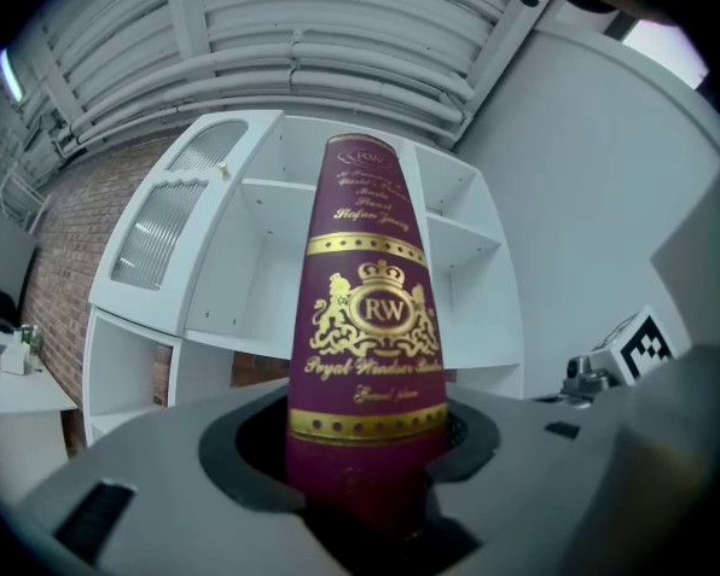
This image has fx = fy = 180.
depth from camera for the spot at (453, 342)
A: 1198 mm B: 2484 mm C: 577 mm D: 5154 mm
C

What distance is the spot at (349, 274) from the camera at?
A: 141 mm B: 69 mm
B

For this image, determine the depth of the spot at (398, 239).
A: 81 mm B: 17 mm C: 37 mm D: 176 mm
A

